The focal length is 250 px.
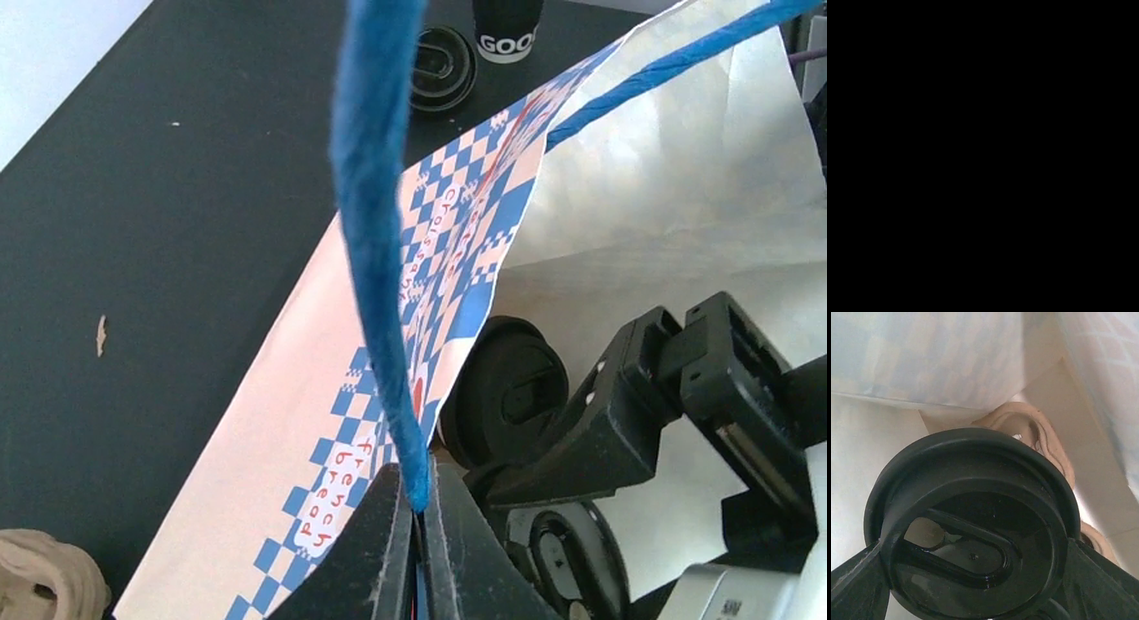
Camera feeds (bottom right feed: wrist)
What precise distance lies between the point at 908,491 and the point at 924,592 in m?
0.04

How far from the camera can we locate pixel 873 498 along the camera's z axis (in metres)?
0.09

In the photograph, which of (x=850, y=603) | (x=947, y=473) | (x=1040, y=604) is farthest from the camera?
(x=1040, y=604)

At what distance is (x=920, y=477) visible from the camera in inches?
3.44

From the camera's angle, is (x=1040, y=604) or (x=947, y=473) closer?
(x=947, y=473)

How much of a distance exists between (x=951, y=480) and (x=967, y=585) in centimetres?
4.6

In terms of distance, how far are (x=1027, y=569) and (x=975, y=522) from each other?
0.03 metres

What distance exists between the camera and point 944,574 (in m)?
0.10

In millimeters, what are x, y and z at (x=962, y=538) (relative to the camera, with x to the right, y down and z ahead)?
(-9, 27, 94)

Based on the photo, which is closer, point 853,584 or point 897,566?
point 853,584

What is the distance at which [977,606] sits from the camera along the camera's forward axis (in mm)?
101

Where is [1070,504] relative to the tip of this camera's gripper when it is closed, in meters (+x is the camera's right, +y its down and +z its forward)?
(0.037, -0.018, 0.006)

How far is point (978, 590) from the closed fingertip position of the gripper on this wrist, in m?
0.02

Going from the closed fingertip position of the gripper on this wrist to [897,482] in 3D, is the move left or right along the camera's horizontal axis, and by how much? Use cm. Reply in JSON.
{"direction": "left", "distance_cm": 3.0}

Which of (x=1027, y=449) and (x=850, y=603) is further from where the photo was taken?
(x=1027, y=449)

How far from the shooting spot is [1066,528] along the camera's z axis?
0.11 meters

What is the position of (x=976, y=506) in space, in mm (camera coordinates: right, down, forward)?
(-3, 14, 89)

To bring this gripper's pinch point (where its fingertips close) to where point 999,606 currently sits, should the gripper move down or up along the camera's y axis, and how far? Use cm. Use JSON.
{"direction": "down", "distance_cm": 2.4}

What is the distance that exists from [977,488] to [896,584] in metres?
0.05

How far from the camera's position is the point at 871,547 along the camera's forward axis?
81 millimetres

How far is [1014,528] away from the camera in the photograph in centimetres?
9.3

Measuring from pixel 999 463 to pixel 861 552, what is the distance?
0.05m

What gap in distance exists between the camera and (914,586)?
0.09 m

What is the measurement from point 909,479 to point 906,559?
0.03 metres

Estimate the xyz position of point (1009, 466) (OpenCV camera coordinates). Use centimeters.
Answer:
(0.8, 0.0, 9.0)

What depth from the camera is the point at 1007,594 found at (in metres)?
0.10

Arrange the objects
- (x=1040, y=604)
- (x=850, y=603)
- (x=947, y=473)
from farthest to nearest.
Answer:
(x=1040, y=604) > (x=947, y=473) > (x=850, y=603)
